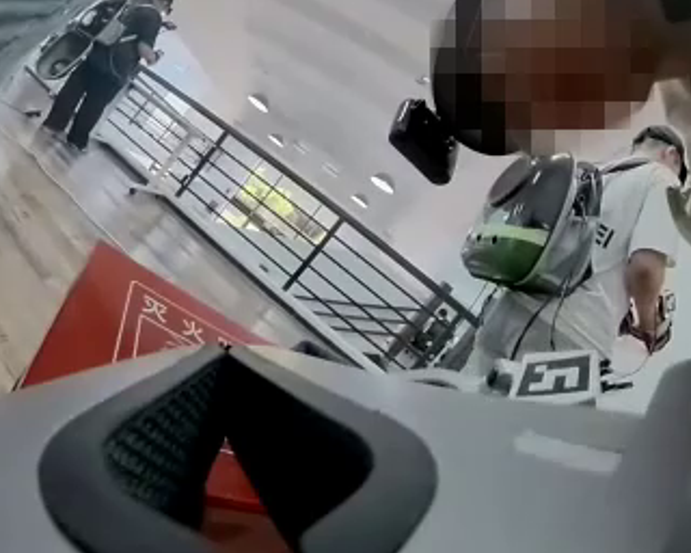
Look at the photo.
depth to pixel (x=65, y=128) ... 5.5 feet
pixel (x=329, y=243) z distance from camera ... 10.4 feet
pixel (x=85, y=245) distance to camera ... 3.6 feet
